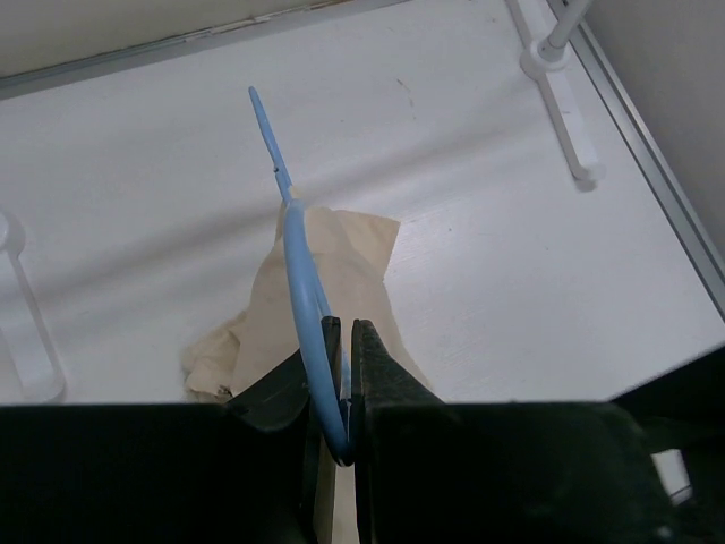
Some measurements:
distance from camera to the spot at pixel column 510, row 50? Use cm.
60.6 cm
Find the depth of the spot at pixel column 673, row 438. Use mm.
157 mm
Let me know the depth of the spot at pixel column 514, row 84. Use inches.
23.4 in
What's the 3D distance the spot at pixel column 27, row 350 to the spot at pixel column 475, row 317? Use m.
0.465 m
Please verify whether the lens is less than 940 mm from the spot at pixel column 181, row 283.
yes
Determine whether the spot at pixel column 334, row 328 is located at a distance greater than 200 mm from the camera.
no
